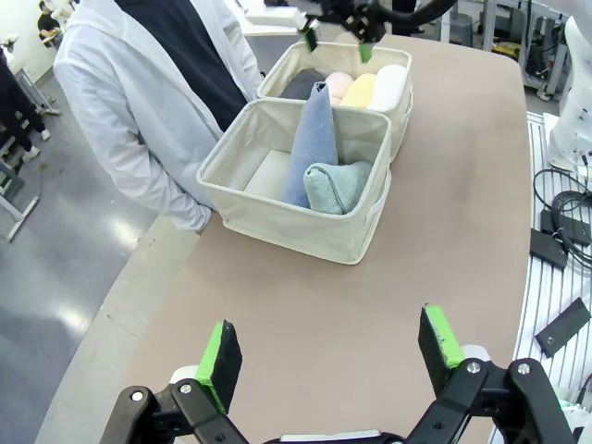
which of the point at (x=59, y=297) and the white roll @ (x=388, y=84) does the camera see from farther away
As for the point at (x=59, y=297) and the white roll @ (x=388, y=84), the farther away is the point at (x=59, y=297).
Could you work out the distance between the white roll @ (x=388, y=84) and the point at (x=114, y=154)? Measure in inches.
The white roll @ (x=388, y=84) and the point at (x=114, y=154) are 22.8in apart.
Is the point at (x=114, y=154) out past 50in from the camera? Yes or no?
No.
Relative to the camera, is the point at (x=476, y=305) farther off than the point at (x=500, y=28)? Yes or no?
No.
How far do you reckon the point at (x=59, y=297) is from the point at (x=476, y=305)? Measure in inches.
As the crow flies, the point at (x=59, y=297) to the point at (x=476, y=305) is 86.3in.
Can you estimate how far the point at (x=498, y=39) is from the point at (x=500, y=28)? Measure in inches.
The vector from the point at (x=500, y=28) to the point at (x=498, y=39) has a length of 8.3in.
